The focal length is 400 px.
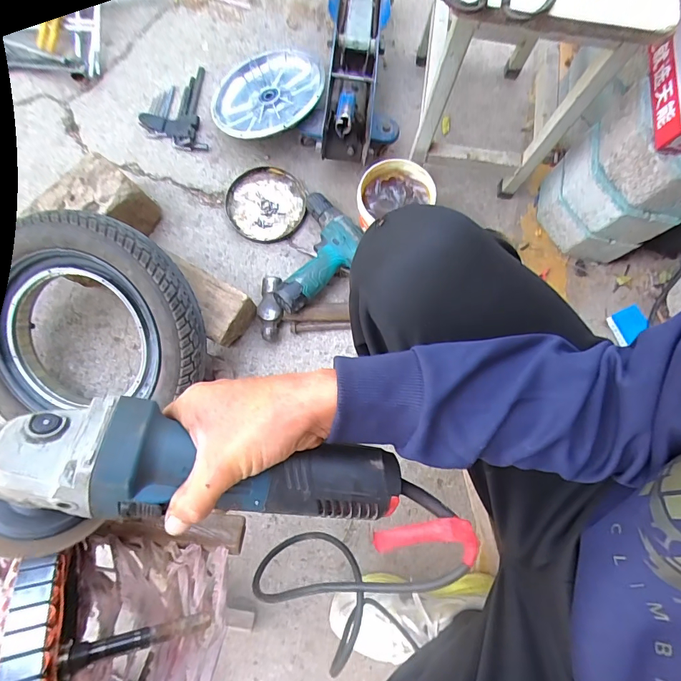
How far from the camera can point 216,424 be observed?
0.846 ft

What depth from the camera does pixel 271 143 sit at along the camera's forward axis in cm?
72.9

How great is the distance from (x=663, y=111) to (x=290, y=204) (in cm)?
55.4

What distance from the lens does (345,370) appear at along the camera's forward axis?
0.27m

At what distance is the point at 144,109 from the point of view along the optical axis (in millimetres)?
756

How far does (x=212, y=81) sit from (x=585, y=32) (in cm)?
62.1

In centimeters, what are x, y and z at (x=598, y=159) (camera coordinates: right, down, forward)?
(39.2, -27.5, 61.3)

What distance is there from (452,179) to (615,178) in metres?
0.26

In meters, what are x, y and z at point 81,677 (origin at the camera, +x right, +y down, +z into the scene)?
(-0.169, 0.220, 0.262)

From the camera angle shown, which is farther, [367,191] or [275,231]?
[275,231]

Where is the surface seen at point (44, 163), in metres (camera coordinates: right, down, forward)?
(-0.541, -0.324, 0.737)

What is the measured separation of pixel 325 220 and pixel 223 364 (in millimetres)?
298

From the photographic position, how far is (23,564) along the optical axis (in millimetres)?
258

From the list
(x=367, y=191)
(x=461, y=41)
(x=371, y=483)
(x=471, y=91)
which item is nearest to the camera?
(x=371, y=483)

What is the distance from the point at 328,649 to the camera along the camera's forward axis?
60.7cm

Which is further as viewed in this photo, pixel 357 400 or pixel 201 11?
pixel 201 11

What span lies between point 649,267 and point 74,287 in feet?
3.45

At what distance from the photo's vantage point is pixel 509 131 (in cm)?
79.6

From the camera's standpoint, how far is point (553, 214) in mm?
718

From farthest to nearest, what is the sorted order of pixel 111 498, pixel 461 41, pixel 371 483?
pixel 461 41, pixel 371 483, pixel 111 498

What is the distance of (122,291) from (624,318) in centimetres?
83.7

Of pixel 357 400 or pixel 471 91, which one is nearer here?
pixel 357 400

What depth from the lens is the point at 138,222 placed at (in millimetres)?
674
